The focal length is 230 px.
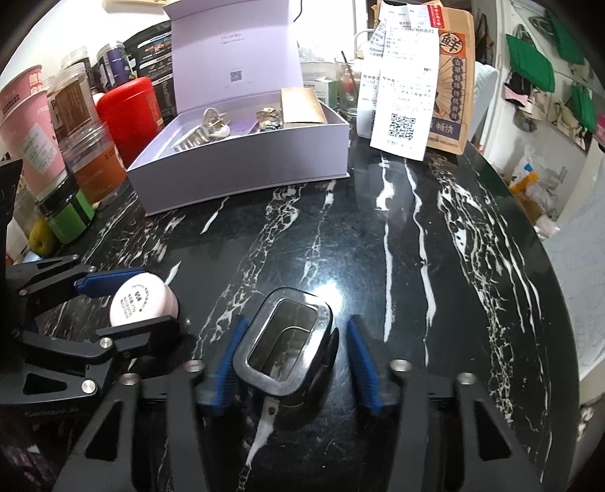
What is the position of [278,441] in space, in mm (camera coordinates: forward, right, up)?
(89, -10, -90)

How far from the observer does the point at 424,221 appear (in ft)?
0.589

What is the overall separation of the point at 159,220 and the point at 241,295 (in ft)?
0.446

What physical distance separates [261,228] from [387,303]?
0.111 m

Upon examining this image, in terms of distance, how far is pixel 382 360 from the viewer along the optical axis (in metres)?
0.081

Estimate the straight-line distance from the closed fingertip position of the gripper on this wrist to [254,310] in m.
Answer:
0.030

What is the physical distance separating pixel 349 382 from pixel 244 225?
0.466ft

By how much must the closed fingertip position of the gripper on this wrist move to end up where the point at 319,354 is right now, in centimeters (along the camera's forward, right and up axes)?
(-4.7, 0.7, 0.1)

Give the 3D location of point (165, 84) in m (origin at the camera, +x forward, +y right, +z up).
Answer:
(0.282, -0.240, 0.315)

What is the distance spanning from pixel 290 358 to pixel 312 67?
46.7 cm

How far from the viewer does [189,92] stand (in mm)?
292

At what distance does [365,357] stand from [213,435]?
0.292 ft

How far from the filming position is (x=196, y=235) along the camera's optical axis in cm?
18.6

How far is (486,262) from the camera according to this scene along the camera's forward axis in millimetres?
147

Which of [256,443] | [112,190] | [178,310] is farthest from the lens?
[112,190]

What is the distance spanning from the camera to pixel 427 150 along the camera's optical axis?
276 millimetres

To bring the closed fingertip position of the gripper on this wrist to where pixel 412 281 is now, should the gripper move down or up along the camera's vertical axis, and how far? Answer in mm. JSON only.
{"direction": "up", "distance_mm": 21}

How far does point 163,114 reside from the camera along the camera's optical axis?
1.033 ft

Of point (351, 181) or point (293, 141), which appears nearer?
point (293, 141)

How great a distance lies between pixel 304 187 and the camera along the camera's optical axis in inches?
8.63

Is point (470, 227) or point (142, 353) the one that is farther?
point (470, 227)

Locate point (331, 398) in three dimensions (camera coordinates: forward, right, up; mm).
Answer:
(102, 17, -71)

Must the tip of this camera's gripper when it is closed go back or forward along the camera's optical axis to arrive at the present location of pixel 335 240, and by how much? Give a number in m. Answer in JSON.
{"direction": "forward", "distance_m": 0.042}

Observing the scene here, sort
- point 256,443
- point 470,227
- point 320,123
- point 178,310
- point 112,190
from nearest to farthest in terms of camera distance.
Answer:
point 256,443, point 178,310, point 470,227, point 320,123, point 112,190

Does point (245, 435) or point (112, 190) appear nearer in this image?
point (245, 435)

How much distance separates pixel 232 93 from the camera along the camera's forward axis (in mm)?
309
